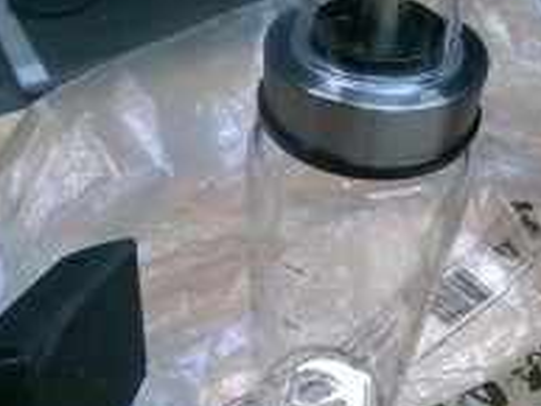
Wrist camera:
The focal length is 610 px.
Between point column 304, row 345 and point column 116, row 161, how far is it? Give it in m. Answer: 0.100
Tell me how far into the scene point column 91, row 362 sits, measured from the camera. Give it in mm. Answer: 77
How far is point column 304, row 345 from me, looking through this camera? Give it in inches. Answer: 6.9
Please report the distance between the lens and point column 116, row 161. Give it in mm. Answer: 225
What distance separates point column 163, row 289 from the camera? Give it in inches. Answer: 11.2
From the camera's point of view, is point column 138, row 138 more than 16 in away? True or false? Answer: false
